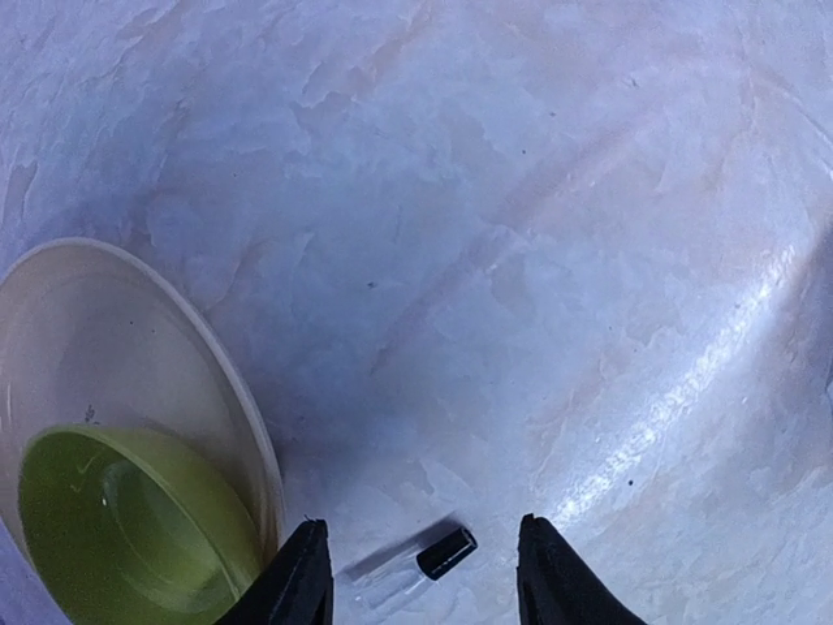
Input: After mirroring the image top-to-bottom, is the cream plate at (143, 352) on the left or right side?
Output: left
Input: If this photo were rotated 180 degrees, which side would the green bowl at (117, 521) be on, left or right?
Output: right
